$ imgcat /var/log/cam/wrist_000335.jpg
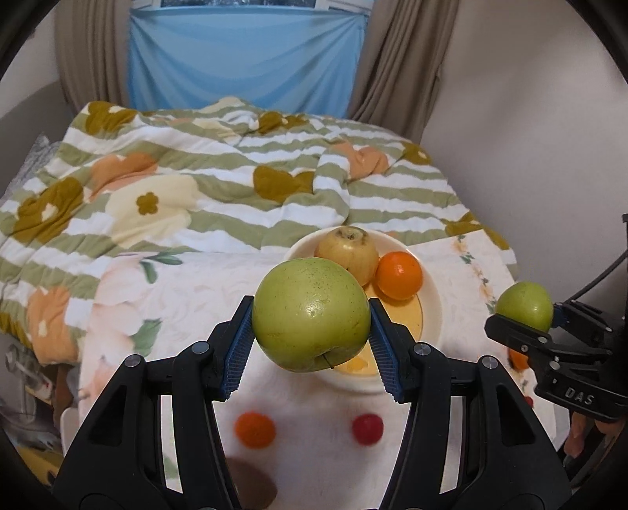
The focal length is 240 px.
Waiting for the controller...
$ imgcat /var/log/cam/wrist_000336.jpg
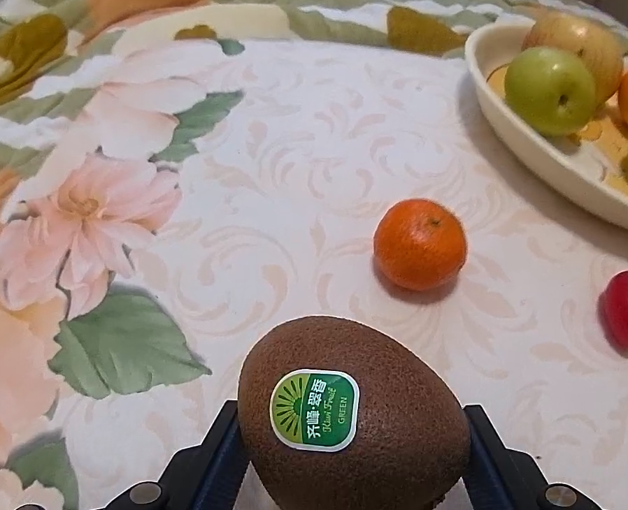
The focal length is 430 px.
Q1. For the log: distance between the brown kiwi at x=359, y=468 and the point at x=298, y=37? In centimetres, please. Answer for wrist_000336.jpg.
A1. 66 cm.

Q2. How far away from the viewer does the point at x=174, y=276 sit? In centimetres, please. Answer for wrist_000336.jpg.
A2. 17 cm.

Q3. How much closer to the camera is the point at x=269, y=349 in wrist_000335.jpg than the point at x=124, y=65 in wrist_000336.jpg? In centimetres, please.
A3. 18 cm.

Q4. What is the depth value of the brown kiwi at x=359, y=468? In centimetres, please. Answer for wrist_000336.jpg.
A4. 8 cm.

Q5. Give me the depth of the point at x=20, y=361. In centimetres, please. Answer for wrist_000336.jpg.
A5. 15 cm.

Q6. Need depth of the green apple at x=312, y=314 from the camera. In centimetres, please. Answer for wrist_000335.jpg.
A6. 9 cm.

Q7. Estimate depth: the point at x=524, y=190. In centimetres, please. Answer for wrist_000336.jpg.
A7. 20 cm.

